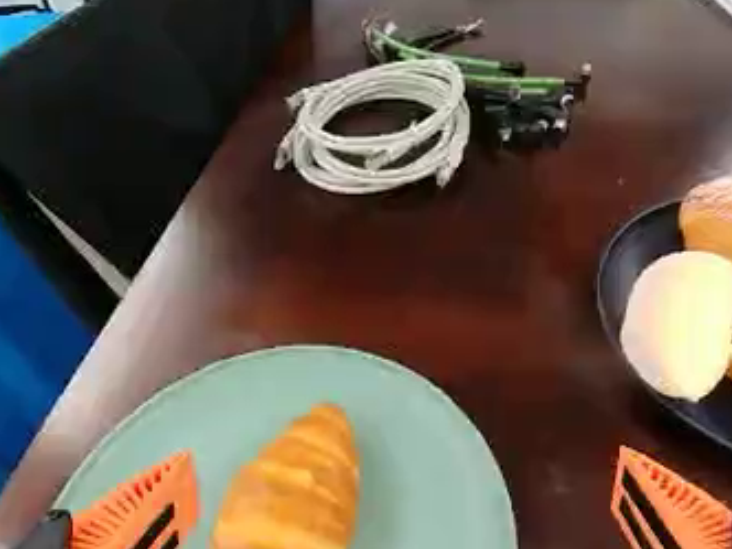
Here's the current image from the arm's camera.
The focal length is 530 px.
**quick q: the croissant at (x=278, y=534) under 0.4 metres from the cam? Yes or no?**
Yes.

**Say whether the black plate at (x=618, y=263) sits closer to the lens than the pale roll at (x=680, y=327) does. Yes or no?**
No.

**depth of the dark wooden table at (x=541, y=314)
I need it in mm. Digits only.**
381

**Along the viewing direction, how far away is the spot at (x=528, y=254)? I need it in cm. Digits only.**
42.8

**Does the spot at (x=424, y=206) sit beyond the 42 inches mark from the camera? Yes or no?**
No.

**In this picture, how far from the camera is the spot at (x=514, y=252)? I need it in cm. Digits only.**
43.2

